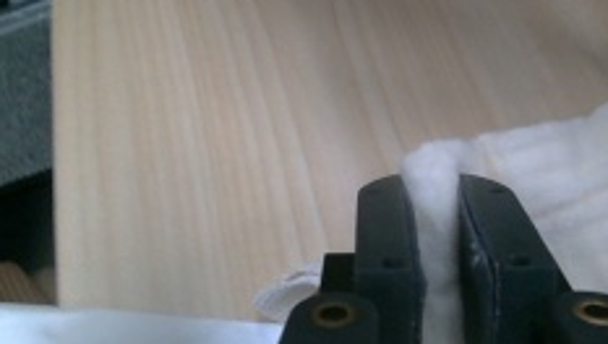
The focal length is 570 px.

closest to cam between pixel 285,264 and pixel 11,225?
pixel 285,264
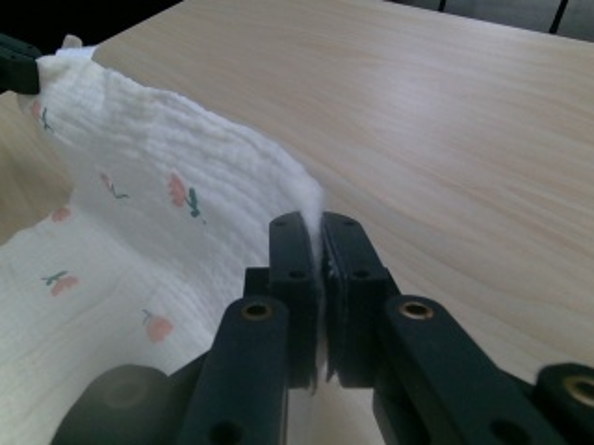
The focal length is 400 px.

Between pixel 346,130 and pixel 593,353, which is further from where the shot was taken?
pixel 346,130
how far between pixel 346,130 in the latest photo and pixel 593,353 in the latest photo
200 mm
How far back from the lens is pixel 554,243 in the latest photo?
215 mm
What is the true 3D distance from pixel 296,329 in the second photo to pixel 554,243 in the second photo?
192 mm
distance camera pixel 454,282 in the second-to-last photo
91 mm
